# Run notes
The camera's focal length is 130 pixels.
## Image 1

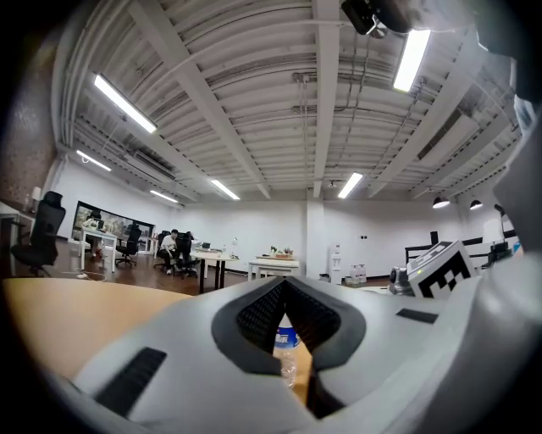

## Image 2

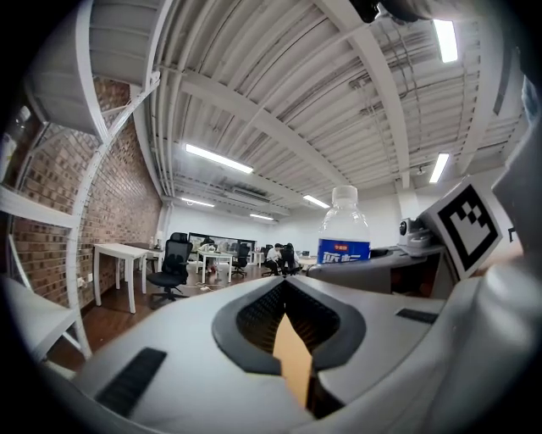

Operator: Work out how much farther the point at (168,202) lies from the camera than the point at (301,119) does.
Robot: by 1.79 m
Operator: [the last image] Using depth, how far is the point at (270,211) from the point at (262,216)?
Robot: It comes to 0.33 m.
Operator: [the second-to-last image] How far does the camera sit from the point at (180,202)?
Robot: Looks like 3.96 m.
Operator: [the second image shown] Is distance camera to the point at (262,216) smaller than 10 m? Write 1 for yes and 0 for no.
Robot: 1
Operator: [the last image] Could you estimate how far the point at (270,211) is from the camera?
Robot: I'd say 4.56 m.
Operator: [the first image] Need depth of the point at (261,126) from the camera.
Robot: About 1.82 m from the camera.
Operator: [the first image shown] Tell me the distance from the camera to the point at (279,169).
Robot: 3.00 m from the camera.
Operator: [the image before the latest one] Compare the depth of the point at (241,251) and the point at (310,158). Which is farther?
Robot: That would be the point at (241,251).
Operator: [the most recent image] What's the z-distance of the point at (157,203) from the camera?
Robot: Somewhere near 3.00 m.
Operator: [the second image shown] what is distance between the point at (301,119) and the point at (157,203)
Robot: About 4.32 m apart.
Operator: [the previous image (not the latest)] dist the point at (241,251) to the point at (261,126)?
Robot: It's about 3.21 m.
